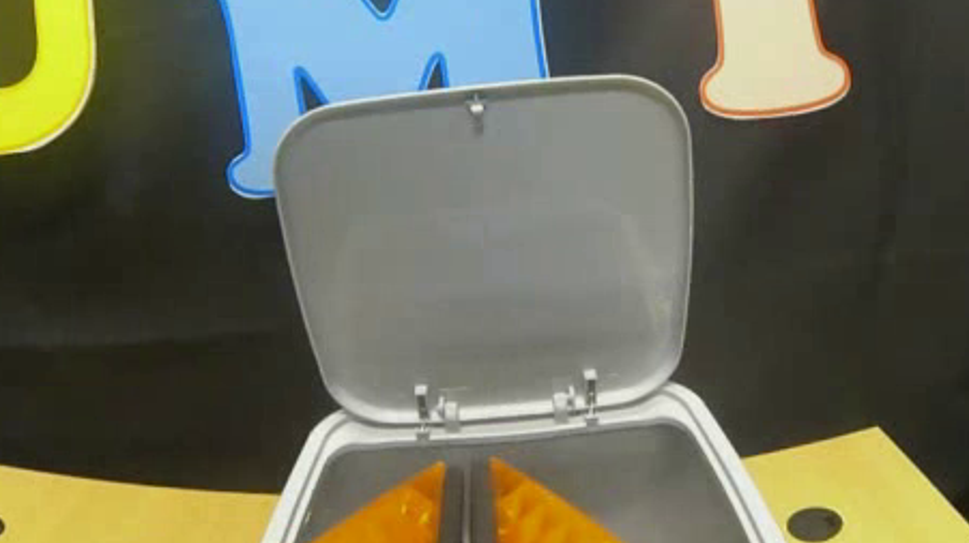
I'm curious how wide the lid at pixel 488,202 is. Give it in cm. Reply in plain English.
Edge to edge, the lid at pixel 488,202 spans 19.1 cm.
